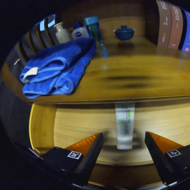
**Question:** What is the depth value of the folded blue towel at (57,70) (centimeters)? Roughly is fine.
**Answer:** 14 cm

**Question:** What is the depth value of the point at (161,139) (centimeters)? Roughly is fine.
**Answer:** 7 cm

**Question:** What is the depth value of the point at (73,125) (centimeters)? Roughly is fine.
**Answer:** 25 cm

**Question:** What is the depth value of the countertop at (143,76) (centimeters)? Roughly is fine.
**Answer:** 12 cm

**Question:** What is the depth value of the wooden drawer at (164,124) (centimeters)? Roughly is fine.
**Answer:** 16 cm

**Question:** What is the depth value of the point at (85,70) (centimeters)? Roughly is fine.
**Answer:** 17 cm

